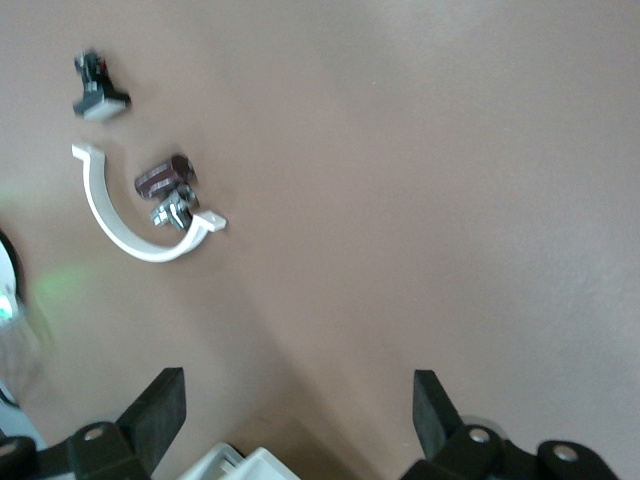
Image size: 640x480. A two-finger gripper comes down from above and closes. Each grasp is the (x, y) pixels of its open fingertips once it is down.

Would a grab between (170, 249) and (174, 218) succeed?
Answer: No

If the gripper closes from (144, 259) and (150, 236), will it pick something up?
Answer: Yes

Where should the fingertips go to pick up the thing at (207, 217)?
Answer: [[158, 265], [162, 236]]

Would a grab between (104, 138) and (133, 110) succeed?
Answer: No

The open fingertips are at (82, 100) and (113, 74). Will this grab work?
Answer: Yes

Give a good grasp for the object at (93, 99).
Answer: [[78, 51], [118, 119]]

